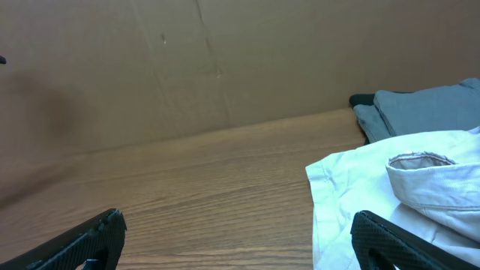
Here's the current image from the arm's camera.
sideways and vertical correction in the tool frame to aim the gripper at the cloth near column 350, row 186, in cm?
Shift 15.0 centimeters to the right and 12.8 centimeters down.
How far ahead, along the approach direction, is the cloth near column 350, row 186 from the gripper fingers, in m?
Estimated 0.196 meters.
